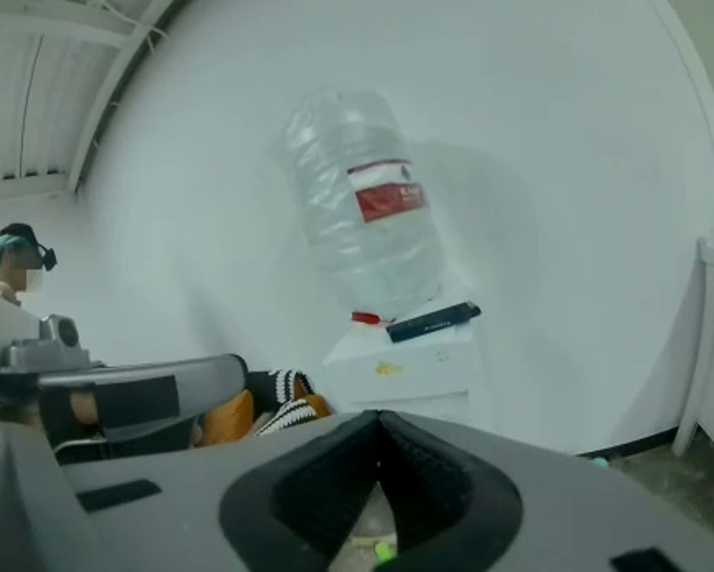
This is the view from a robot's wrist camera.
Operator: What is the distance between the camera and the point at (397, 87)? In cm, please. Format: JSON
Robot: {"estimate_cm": 57.2}
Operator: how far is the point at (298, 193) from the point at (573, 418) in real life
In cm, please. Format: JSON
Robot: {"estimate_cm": 104.5}
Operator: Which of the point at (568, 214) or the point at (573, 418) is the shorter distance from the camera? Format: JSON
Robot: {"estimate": "point at (568, 214)"}
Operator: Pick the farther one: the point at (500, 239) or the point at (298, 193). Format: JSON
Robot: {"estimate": "point at (500, 239)"}
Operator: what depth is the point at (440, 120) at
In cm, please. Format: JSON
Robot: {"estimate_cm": 55.3}
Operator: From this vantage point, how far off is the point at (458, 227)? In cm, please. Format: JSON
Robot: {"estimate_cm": 60.8}
